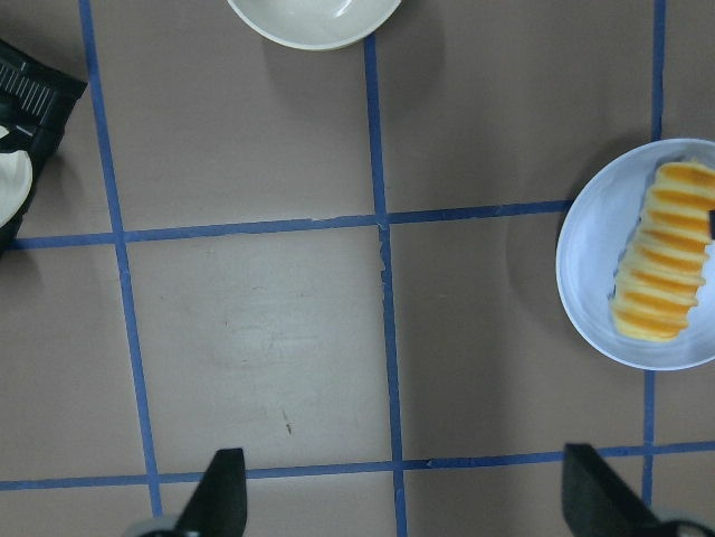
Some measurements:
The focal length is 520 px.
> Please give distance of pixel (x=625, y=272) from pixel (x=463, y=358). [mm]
161 millimeters or so.
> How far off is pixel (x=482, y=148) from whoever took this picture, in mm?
Roughly 455 millimeters from the viewpoint.
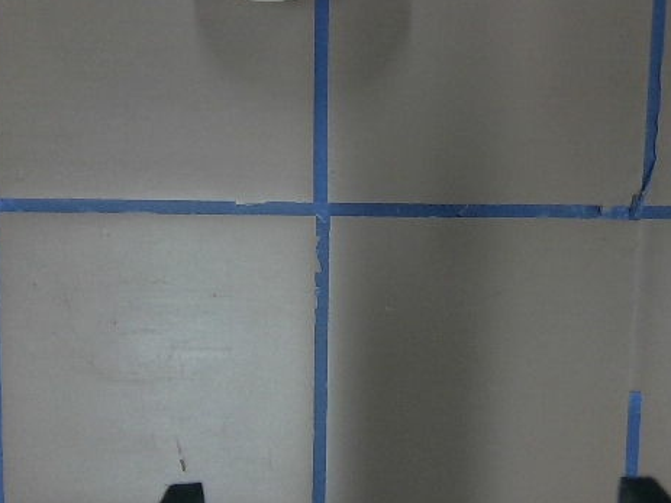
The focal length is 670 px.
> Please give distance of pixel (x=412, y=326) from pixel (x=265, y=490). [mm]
168 millimeters or so.
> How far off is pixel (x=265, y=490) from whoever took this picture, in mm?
Roughly 513 millimeters from the viewpoint.
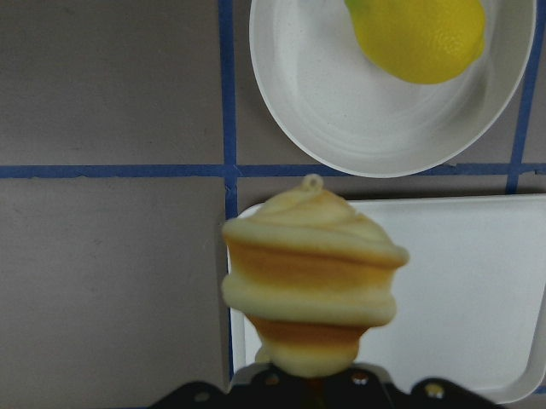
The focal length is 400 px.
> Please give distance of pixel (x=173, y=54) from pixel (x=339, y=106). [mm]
128 millimeters or so.
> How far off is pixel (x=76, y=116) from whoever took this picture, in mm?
Roughly 297 millimeters from the viewpoint.
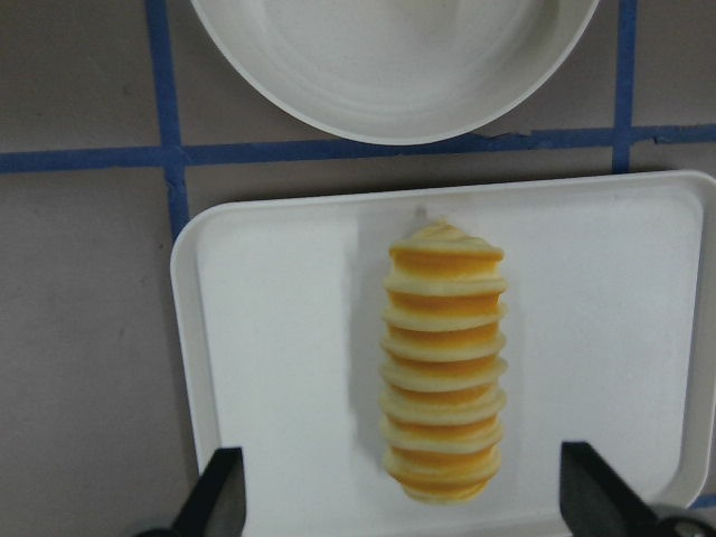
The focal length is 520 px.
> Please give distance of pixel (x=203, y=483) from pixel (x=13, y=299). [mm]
209 millimeters or so.
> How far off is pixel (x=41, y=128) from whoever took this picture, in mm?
Roughly 254 millimeters from the viewpoint.
